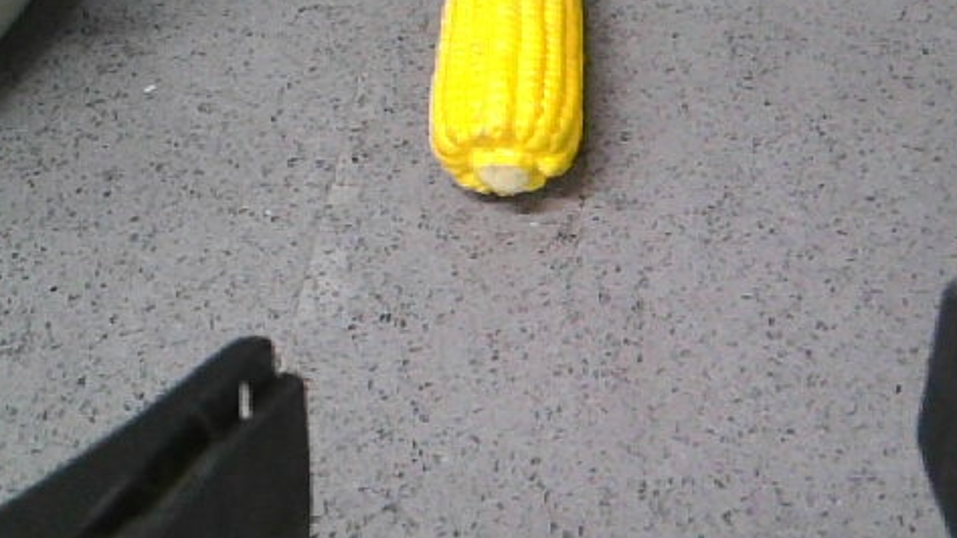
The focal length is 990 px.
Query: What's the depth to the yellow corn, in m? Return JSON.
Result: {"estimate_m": 0.321}
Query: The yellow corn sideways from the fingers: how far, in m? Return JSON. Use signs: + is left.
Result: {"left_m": 0.031}
